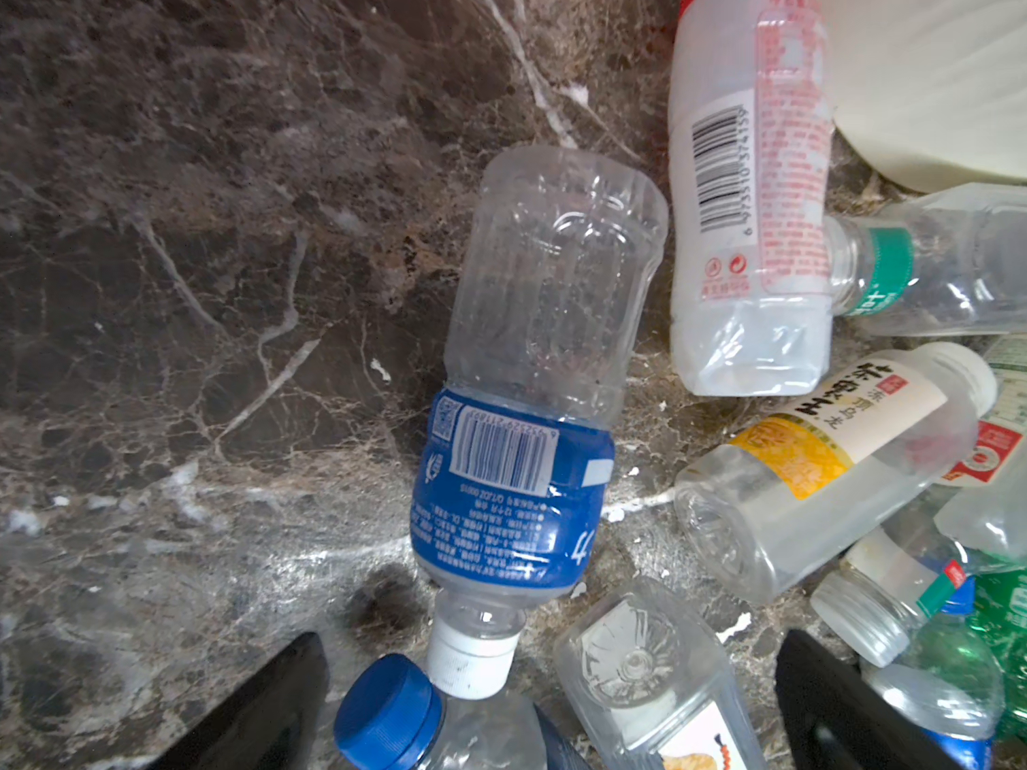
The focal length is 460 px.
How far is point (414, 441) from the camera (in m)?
0.177
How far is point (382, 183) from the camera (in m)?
0.162
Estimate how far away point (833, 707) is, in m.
0.078
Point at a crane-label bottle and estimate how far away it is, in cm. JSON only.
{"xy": [657, 699], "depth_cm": 16.2}
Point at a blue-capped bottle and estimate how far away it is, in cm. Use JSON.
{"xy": [388, 718], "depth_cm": 14.4}
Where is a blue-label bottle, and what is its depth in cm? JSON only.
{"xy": [515, 487], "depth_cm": 12.7}
